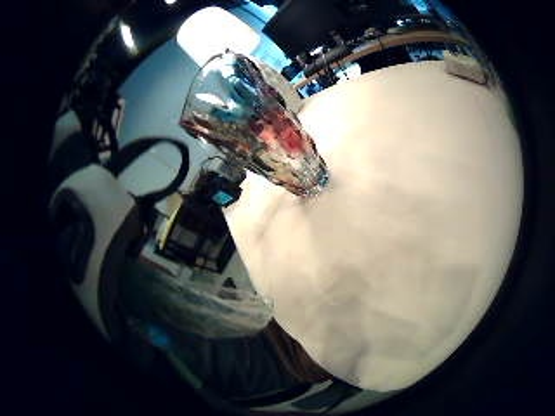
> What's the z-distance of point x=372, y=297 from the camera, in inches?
3.5
